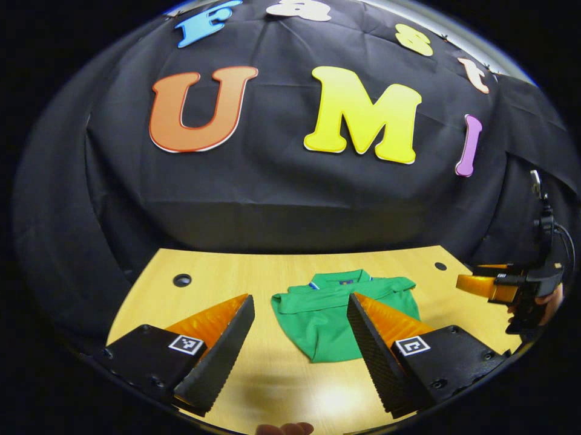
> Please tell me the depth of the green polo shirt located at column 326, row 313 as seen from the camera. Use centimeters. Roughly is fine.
About 38 cm
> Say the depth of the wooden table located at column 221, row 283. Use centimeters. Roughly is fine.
About 45 cm
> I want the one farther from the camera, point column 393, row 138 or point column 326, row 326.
Point column 393, row 138
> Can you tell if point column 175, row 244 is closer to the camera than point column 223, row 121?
No
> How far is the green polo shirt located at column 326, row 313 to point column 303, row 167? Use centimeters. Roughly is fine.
About 41 cm
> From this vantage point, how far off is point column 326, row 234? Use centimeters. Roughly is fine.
About 57 cm
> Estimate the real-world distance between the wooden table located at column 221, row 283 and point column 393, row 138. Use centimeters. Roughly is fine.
About 65 cm
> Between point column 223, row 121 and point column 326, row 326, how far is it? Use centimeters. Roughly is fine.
About 61 cm
